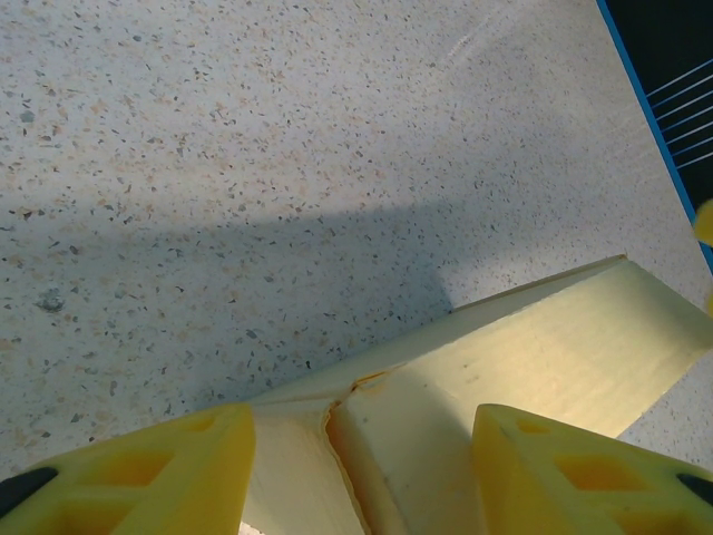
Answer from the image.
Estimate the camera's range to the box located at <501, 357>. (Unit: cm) 10.9 centimeters
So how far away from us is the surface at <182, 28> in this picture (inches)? 8.3 inches
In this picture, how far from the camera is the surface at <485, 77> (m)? 0.357 meters
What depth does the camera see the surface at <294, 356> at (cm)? 19.3 centimeters
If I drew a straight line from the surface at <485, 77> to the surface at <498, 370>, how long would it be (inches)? 12.5 inches
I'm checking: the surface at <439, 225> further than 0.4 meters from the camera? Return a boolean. False
